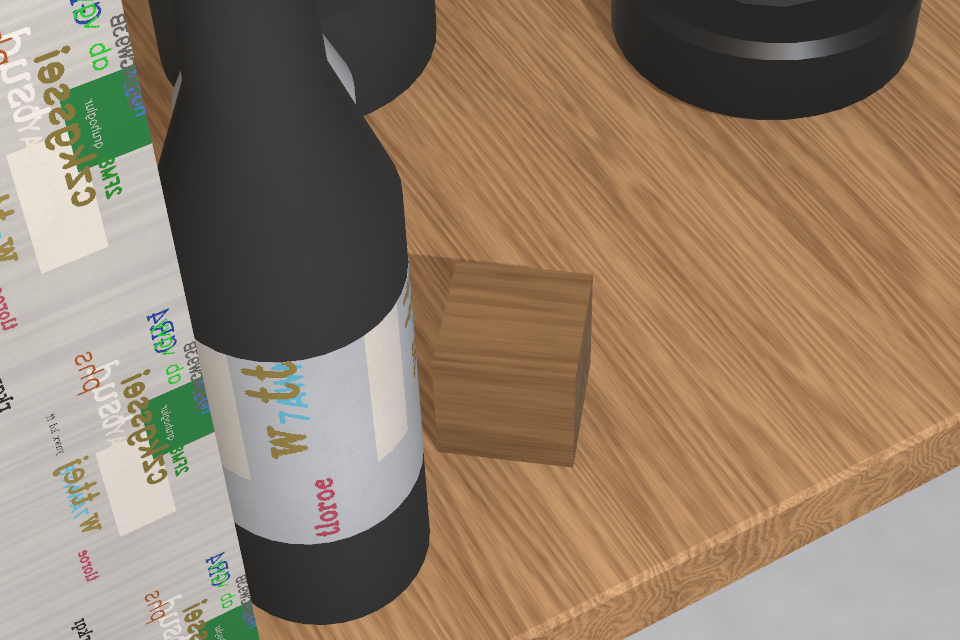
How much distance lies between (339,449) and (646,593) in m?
0.119

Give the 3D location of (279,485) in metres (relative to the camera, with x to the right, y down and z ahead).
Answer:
(-0.051, 0.042, 0.478)

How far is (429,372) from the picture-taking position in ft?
1.922

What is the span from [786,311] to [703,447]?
61 mm

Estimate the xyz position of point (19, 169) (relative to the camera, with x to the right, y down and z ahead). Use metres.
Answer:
(-0.079, -0.026, 0.325)

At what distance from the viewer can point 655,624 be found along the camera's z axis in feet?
4.124

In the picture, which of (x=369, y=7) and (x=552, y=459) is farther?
(x=369, y=7)

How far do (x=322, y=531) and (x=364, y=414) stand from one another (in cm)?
4.4

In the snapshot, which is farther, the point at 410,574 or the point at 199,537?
the point at 410,574

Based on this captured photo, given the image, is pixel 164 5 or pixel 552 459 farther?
pixel 164 5

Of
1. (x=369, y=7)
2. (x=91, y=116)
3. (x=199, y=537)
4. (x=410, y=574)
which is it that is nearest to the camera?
(x=91, y=116)

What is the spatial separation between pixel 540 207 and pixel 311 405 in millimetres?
197

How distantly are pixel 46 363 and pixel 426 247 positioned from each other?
0.885 ft

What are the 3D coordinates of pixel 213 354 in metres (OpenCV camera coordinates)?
(-0.063, 0.008, 0.445)

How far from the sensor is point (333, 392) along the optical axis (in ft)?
1.485

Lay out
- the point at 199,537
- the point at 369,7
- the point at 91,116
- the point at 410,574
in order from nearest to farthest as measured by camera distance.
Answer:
the point at 91,116, the point at 199,537, the point at 410,574, the point at 369,7

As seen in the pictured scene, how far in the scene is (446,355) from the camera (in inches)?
21.14

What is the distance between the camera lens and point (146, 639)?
1.441 ft

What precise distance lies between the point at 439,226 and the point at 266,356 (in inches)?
7.69

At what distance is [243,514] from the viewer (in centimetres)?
49.5

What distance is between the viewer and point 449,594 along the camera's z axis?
0.533 m

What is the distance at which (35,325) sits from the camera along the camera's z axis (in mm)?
352

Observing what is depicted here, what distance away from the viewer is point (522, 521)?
1.799ft
